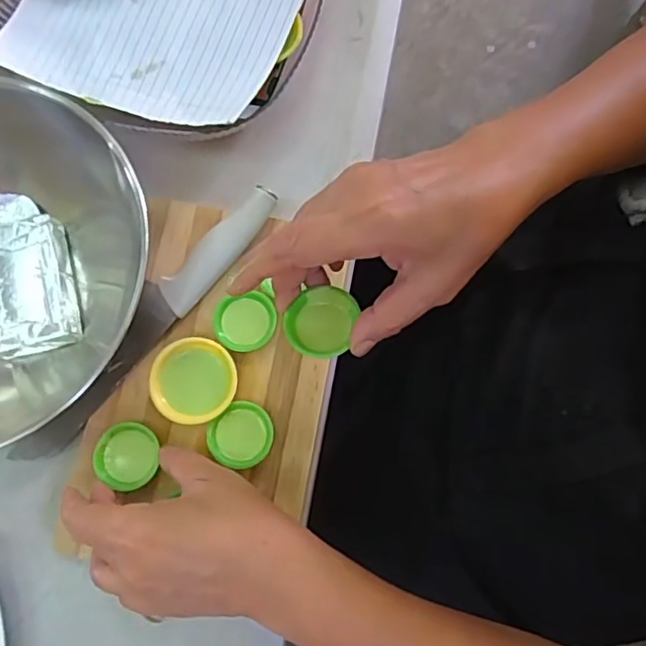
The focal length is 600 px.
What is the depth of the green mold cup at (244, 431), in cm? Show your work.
Edges: (240, 400), (240, 470)
Real span ≈ 4.8 cm
Span in pixels = 470 − 400 = 70 px
Depth = focal length × real span / span in pixels = 600 × 4.8 / 70 = 41.1 cm
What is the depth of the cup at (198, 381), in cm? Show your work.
Edges: (148, 381), (237, 381)
Real span ≈ 6.1 cm
Span in pixels = 237 − 148 = 89 px
Depth = focal length × real span / span in pixels = 600 × 6.1 / 89 = 41.1 cm
